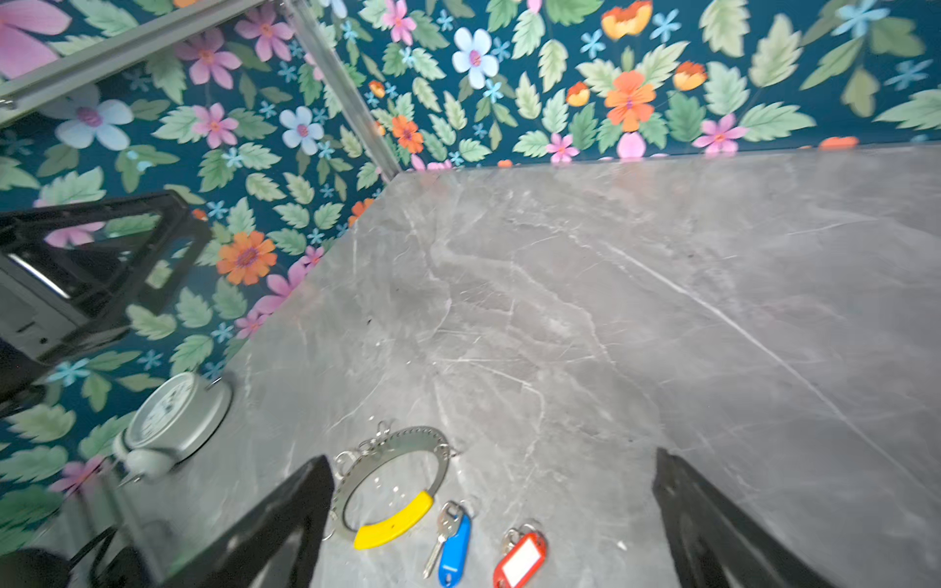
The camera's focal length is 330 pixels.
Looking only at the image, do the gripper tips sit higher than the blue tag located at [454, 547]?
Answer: Yes
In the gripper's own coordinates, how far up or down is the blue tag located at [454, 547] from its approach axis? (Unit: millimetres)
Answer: Down 225 millimetres
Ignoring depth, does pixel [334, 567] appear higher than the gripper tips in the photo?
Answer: No
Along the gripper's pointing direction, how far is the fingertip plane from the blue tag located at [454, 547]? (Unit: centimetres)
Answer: 9.4 centimetres
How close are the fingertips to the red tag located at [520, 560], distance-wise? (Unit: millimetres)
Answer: 224 millimetres
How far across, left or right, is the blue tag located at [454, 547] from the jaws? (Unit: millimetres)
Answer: Left 31 millimetres
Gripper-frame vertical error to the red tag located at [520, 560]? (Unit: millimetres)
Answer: Down 209 millimetres
